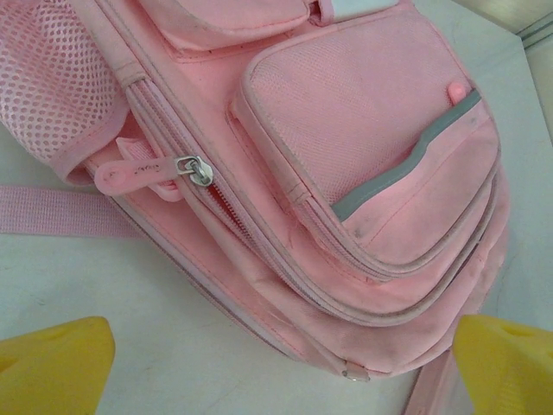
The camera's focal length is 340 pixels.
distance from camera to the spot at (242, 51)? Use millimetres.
188 millimetres.
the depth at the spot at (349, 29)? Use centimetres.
22 centimetres.
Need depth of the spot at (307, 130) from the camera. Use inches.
7 inches.
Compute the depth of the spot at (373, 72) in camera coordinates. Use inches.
8 inches.
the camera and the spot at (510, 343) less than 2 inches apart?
No.
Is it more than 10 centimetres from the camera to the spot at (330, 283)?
Yes.
